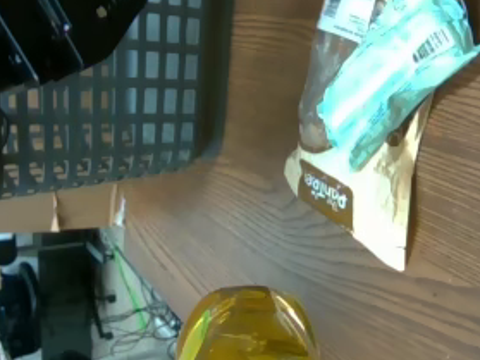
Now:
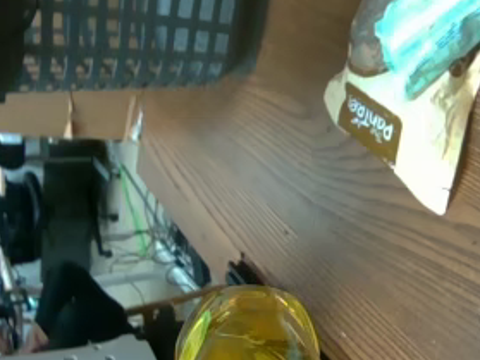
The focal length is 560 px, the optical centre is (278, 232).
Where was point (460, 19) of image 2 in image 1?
[386, 98]
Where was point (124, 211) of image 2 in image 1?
[121, 290]
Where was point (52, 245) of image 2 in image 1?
[51, 334]
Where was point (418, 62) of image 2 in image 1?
[357, 138]
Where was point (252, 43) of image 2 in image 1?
[215, 129]
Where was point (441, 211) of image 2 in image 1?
[400, 267]
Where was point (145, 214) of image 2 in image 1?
[141, 292]
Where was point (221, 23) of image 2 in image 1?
[185, 114]
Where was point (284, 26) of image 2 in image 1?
[244, 110]
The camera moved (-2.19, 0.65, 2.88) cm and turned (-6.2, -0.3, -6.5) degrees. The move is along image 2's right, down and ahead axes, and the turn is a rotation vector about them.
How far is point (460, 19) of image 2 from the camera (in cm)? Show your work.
In image 1: (386, 98)
Lens distortion: small
With the camera's turn undone = (386, 98) rotated by (6.2, 0.3, 6.5) degrees = (411, 46)
Parallax in x = 411 - 460 = -49 px
Pixels from centre = 411 - 278 = 133 px
Depth = (focal length * move right - pixels from centre * move ahead) / parallax = (560 * (-2.19) - 133 * 2.88) / (-49) = (-1226.4 - 383.04) / (-49) = -1609.44 / (-49) = 32.8 cm
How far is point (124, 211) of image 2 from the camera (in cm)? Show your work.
In image 1: (121, 290)
Lens distortion: small
With the camera's turn undone = (121, 290) rotated by (6.2, 0.3, 6.5) degrees = (123, 211)
Parallax in x = 123 - 124 = -1 px, too small to triangulate
Estimated depth: about 354.7 cm
